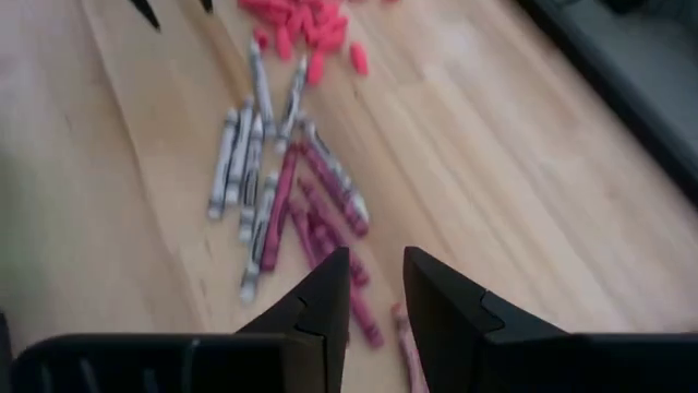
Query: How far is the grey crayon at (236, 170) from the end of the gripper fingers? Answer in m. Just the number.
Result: 0.149
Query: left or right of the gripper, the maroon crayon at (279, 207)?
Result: left
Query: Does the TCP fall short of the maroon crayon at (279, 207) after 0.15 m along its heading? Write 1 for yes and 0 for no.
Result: 0
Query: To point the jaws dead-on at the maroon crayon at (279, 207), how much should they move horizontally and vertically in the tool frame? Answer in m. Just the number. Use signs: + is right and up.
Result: -0.053, -0.028
